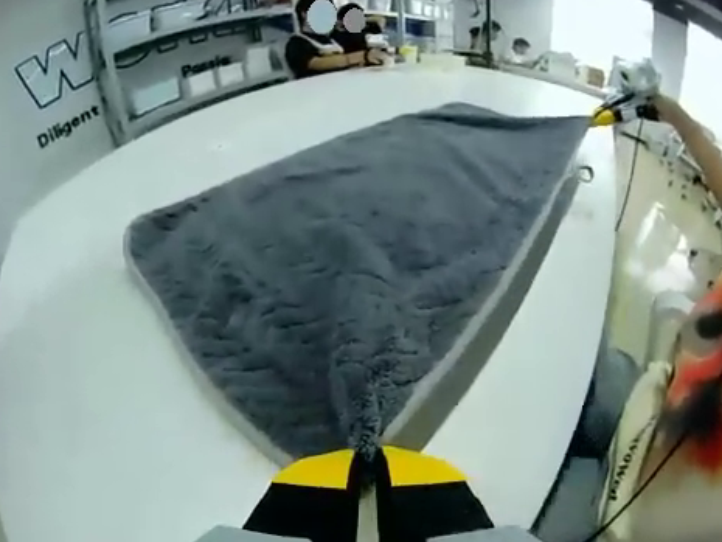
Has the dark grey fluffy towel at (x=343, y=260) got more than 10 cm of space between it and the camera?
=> Yes
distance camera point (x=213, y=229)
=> 25.7 cm
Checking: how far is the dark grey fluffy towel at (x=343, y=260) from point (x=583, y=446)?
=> 46.8 cm
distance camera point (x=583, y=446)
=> 36.4 cm
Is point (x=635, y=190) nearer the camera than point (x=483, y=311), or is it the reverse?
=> Point (x=483, y=311)
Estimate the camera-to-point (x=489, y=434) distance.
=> 14.1 cm
